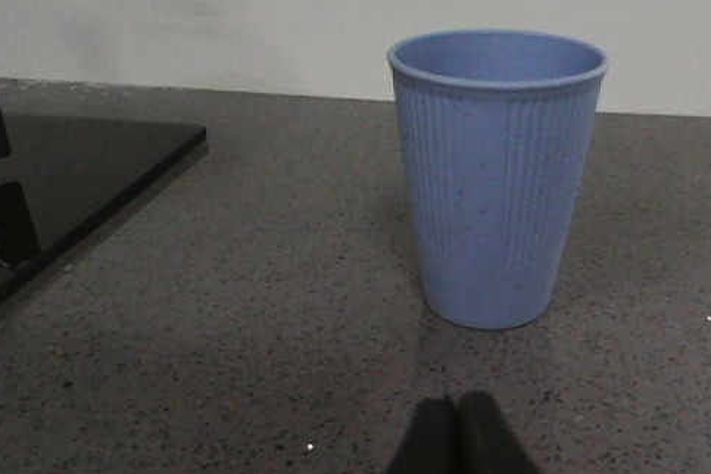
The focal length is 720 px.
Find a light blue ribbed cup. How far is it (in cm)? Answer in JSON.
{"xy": [498, 106], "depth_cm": 23.5}
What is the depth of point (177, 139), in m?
0.459
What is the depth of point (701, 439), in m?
0.244
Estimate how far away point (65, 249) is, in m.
0.347
